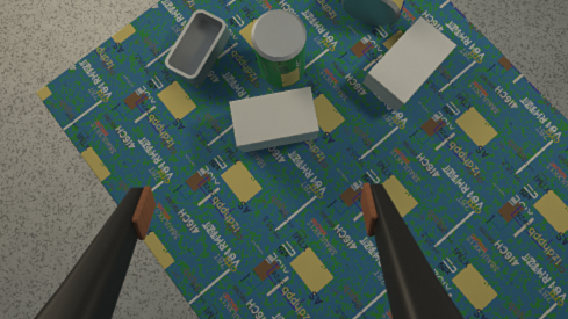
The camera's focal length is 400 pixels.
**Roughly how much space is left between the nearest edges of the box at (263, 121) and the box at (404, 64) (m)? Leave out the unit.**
0.08

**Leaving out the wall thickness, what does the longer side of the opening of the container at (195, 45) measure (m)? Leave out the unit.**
0.09

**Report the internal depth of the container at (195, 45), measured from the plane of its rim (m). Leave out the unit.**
0.03

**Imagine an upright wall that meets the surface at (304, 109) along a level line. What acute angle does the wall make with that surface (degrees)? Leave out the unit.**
90

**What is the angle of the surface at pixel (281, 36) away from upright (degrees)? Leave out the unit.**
90

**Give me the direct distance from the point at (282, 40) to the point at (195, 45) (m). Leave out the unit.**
0.18

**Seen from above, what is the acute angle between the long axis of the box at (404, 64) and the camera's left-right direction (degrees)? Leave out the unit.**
47

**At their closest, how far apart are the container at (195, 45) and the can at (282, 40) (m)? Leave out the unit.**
0.06

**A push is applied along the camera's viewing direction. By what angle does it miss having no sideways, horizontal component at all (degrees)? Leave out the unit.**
6

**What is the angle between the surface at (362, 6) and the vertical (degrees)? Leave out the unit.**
0

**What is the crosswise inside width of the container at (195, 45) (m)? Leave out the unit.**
0.04

